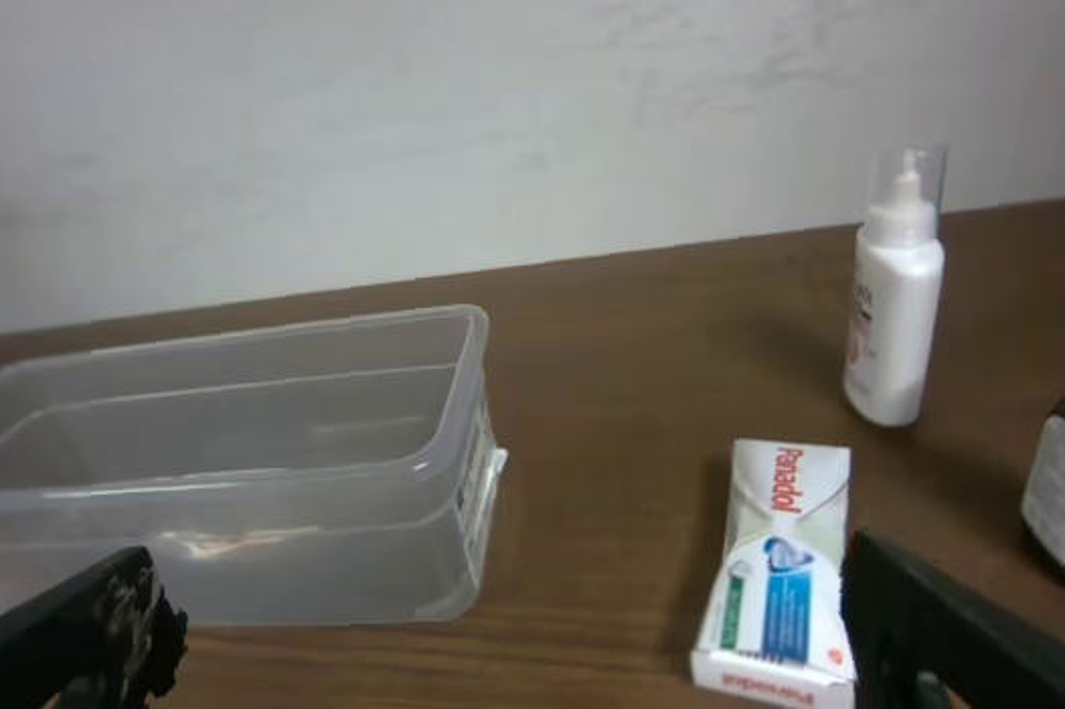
Input: To reach the small white bottle, which way would the container seen at (280, 454) need to slide across the image, right or left?
Output: Right.
Input: Seen from the wrist camera, is moving the white Panadol box seen at (770, 657) toward the container seen at (280, 454) a move to the right or to the left?
Output: Left.
Input: The small white bottle doesn't move. Which direction in the frame, up or down, does the container seen at (280, 454) have to travel to reach it?
Output: Up.
Input: As the frame is displayed, does the white Panadol box seen at (770, 657) sit down or up from the container seen at (280, 454)?
Output: Down.
Input: Tell me whether the container seen at (280, 454) has to head closer to the camera or farther from the camera to reach the white Panadol box seen at (770, 657).
Output: Closer.
